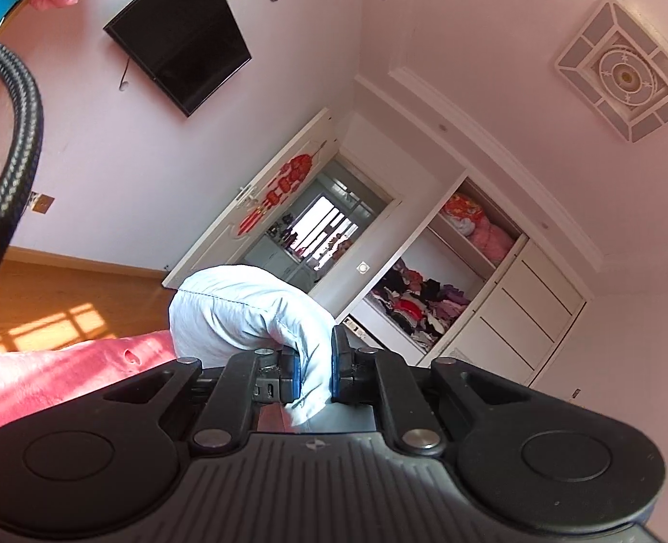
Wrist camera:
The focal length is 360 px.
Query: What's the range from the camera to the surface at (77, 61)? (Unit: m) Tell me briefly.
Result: 0.72 meters.
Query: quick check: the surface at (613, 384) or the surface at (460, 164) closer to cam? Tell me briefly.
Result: Going with the surface at (613, 384).
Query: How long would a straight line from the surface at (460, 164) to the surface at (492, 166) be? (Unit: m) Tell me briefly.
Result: roughly 0.26 meters
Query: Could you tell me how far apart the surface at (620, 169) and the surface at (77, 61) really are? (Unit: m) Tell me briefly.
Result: Approximately 2.50 meters.
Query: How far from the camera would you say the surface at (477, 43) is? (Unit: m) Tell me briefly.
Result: Around 1.61 meters.
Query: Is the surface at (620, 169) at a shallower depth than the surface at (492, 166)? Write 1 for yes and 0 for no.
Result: 1
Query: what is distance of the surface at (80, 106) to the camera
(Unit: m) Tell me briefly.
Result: Looks like 0.85 meters.
